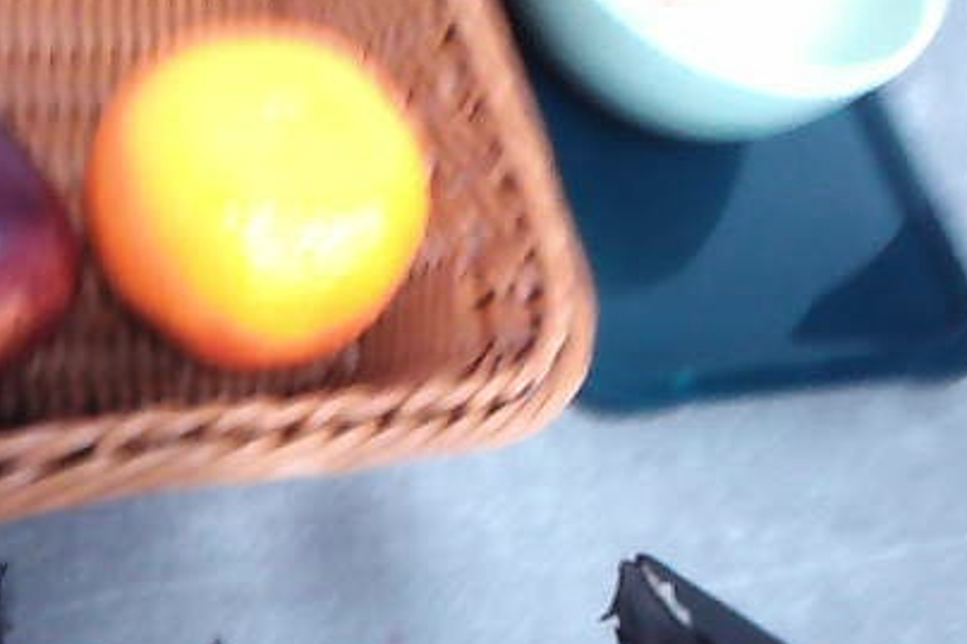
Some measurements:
If someone accidentally deleted half the image and the orange @ x=259, y=163 vanished, which half went, right or left?
left
If the image were rotated 180 degrees, which side would the orange @ x=259, y=163 be on, left or right?
right
